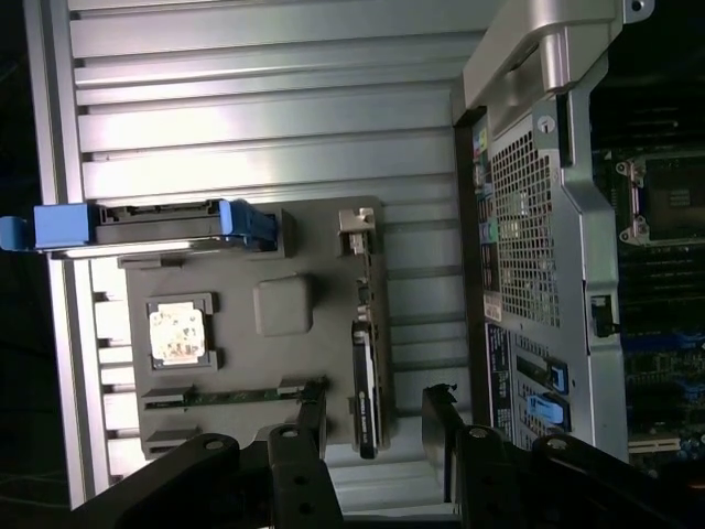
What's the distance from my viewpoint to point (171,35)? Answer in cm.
Approximately 36.3 cm.
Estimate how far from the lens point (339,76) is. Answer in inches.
Roughly 14.4 in from the viewpoint.
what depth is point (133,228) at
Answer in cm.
Depth: 21.4 cm.
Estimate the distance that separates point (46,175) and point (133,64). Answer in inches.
That's roughly 4.7 in.
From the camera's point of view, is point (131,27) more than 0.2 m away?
Yes.
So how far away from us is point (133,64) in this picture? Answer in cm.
That's 36.5 cm.
